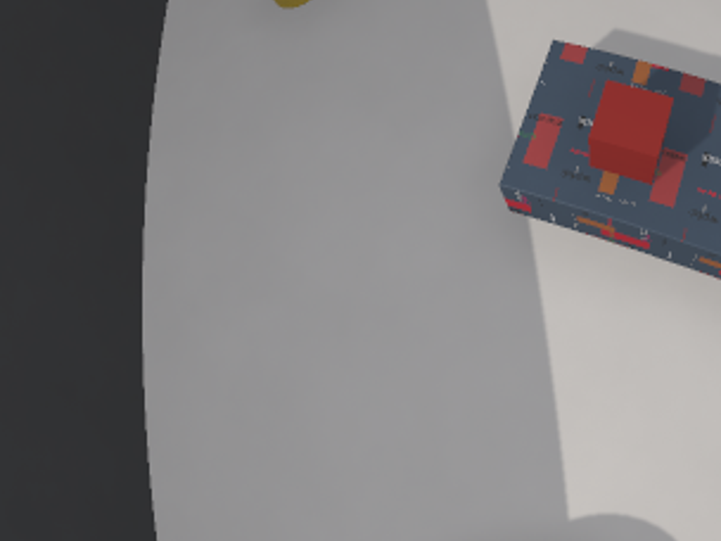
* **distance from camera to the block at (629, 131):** 9.2 in
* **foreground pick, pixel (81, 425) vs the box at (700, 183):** the box at (700, 183)
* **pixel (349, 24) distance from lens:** 15.6 in
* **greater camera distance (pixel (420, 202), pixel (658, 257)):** pixel (420, 202)
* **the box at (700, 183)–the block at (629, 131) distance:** 2.0 in
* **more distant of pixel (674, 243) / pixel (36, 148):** pixel (36, 148)
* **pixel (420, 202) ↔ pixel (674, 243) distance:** 5.8 in
